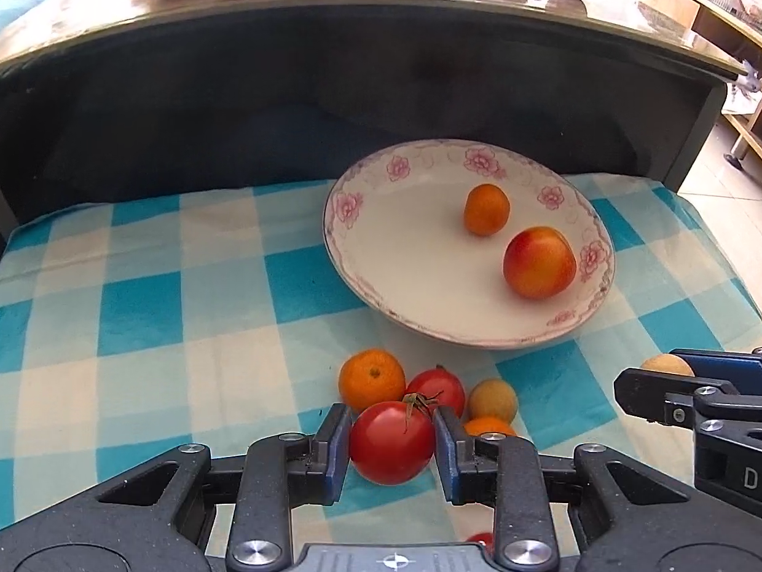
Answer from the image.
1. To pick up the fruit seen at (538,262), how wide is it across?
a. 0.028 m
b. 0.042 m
b. 0.042 m
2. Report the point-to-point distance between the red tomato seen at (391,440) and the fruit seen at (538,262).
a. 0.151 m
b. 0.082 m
a. 0.151 m
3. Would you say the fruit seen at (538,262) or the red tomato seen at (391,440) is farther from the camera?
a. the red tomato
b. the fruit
b. the fruit
